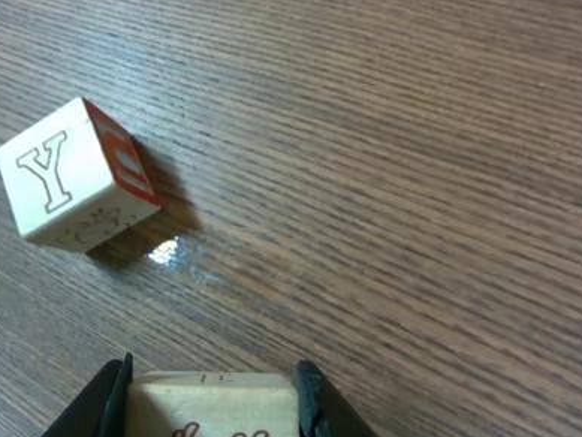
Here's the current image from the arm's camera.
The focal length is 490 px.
Query: Is the red drawing @ 211,425 nearer than 10 cm to the camera or not? Answer in JSON.
Result: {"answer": true}
Query: The point at 365,72 vs the point at 17,153: is the first one farther from the camera? Answer in JSON.
Result: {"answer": true}
Query: Give an estimate of the distance between the point at 124,377 and the point at 17,153. Report lengths in centimeters. Answer in JSON.
Result: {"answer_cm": 7.6}
